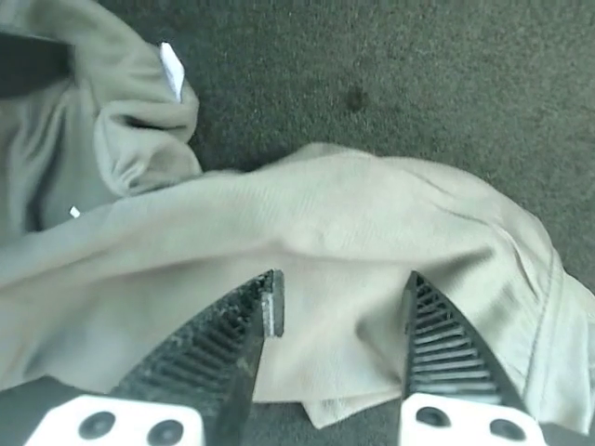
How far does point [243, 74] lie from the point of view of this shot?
around 17.8 cm
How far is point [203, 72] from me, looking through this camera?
around 17.8 cm
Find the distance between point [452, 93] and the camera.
around 17.8 cm
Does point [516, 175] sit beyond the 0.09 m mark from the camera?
yes
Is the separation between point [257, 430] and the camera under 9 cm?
no
